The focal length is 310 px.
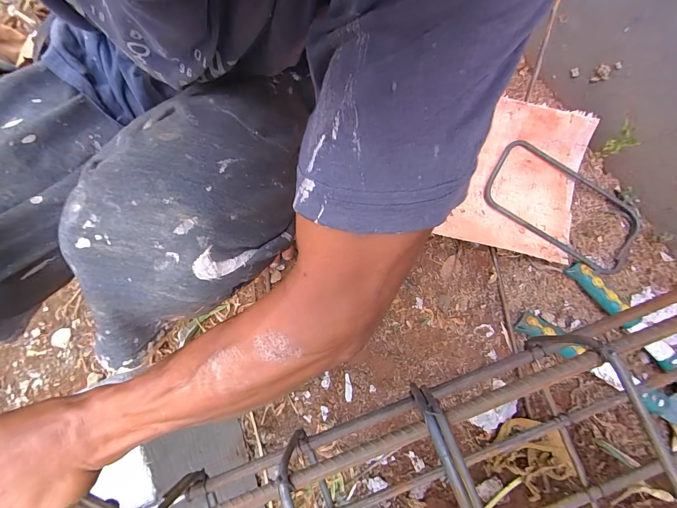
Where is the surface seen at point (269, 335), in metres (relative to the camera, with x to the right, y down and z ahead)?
(-0.040, 0.047, 0.182)

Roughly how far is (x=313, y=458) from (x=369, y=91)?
35.9cm

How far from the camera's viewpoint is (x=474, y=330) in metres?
0.499

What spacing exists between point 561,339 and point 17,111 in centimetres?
59.5

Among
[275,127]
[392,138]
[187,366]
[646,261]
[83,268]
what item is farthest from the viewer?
[646,261]

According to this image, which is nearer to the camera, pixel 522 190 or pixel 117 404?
pixel 117 404

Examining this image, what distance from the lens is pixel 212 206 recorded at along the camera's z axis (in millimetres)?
185

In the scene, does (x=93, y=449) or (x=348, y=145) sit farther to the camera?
(x=93, y=449)

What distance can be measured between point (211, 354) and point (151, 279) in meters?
0.062

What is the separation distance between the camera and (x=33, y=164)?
0.331m

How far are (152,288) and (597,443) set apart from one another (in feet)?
1.891

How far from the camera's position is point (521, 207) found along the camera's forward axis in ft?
1.581

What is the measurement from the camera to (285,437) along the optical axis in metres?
0.518

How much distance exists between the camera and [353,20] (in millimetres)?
126

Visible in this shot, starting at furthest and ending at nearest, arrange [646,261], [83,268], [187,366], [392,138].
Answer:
[646,261]
[187,366]
[83,268]
[392,138]

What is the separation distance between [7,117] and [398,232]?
43.0 centimetres

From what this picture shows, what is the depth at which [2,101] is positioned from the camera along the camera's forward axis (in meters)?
0.324

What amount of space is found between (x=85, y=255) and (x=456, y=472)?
0.288 m

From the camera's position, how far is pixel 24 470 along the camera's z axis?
216 millimetres

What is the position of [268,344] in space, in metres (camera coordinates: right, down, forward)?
(-0.041, 0.053, 0.183)

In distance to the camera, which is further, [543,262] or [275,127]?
[543,262]

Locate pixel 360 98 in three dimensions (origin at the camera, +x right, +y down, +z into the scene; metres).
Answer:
(0.009, -0.065, 0.132)

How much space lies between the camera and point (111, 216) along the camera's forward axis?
0.534 ft
